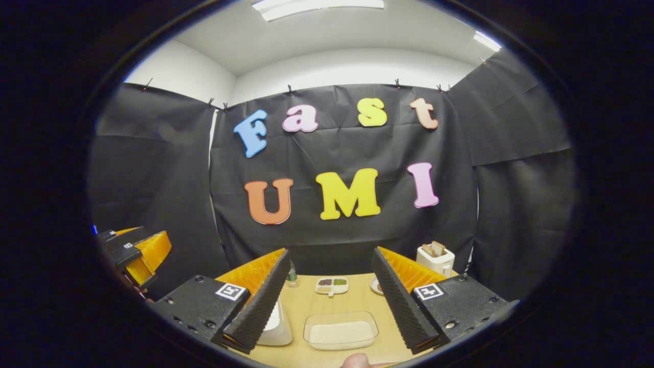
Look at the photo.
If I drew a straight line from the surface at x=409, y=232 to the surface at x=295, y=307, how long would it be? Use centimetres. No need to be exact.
81 cm
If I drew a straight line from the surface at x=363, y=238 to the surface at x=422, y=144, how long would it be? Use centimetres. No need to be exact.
82 cm
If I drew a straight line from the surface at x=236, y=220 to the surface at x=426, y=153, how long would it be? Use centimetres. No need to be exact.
144 cm
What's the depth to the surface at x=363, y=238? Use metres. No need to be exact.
0.95 m
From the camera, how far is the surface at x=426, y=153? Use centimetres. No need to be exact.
95 cm
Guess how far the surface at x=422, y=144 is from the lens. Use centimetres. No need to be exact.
96 cm
